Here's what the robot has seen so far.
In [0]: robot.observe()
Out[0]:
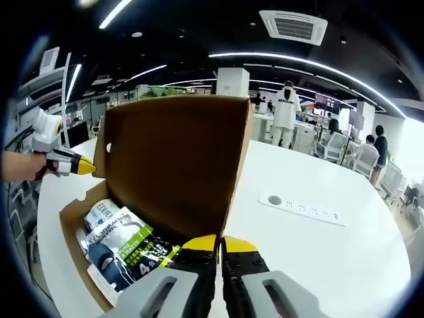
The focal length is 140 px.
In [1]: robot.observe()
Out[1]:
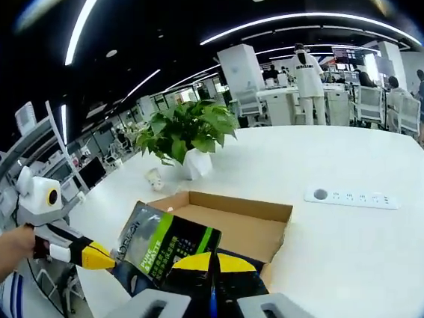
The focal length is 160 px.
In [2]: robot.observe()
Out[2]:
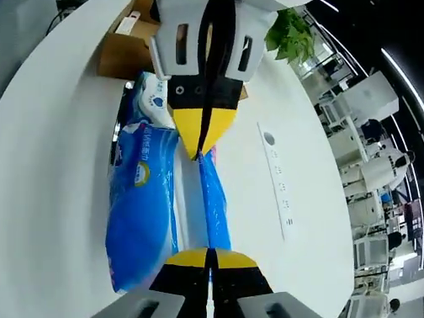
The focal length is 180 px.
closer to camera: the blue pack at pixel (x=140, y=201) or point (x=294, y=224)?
the blue pack at pixel (x=140, y=201)

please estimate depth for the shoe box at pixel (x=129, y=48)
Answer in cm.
about 21.3 cm

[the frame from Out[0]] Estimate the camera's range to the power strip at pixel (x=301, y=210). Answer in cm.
about 33.2 cm

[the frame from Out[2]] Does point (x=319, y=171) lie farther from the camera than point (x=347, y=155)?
no

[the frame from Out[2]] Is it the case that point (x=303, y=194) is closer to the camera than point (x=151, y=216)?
no

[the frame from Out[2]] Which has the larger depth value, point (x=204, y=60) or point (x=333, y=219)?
point (x=333, y=219)

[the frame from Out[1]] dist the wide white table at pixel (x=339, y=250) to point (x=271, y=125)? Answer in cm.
about 316.0 cm

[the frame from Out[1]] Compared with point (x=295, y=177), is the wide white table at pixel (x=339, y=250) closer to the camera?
yes

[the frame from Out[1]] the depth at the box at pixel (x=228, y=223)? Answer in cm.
about 31.6 cm

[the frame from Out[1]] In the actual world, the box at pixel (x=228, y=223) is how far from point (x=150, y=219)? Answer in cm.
about 19.8 cm

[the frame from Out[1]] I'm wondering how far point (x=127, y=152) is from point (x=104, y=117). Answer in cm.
about 235.6 cm

